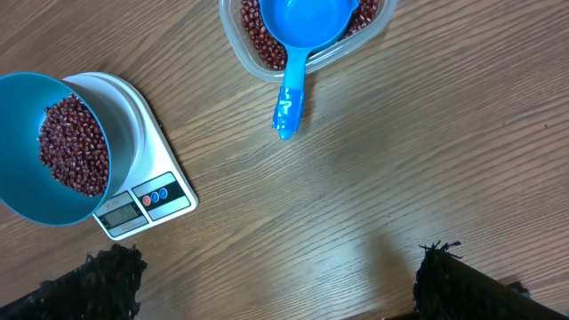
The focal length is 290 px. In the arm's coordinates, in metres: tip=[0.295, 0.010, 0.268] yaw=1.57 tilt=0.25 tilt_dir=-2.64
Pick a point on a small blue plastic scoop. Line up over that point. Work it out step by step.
Small blue plastic scoop: at (305, 22)
Spot straight below the gripper: (309, 140)
Offset right in the picture: about -0.006 m
Offset up in the picture: about 0.129 m
Picture right, in the arm's axes = (cos(yaw), sin(yaw)) = (cos(1.57), sin(1.57)) = (0.001, 1.000)
Picture up, in the arm's axes = (-sin(yaw), cos(yaw)) = (-1.000, 0.001)
Move = offset right * picture right + offset up * picture up = -0.006 * (0.001, 1.000) + 0.129 * (-1.000, 0.001) = (-0.129, -0.006) m
New position = tip + move = (0.295, 0.010) + (-0.129, -0.006) = (0.166, 0.004) m
Distance to move = sqrt((-0.129)^2 + (-0.006)^2) = 0.129 m
Lined up to begin with (within 0.02 m)? 0.129 >= 0.02, so no
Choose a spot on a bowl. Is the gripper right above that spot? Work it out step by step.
Bowl: at (42, 200)
Spot straight below the gripper: (309, 140)
Offset right in the picture: about -0.317 m
Offset up in the picture: about -0.071 m
Picture right, in the arm's axes = (cos(yaw), sin(yaw)) = (cos(1.57), sin(1.57)) = (0.001, 1.000)
Picture up, in the arm's axes = (-sin(yaw), cos(yaw)) = (-1.000, 0.001)
Move = offset right * picture right + offset up * picture up = -0.317 * (0.001, 1.000) + (-0.071) * (-1.000, 0.001) = (0.071, -0.317) m
New position = tip + move = (0.295, 0.010) + (0.071, -0.317) = (0.366, -0.307) m
Distance to move = sqrt(0.071^2 + (-0.317)^2) = 0.325 m
Lined up (within 0.02 m)? 0.325 >= 0.02, so no
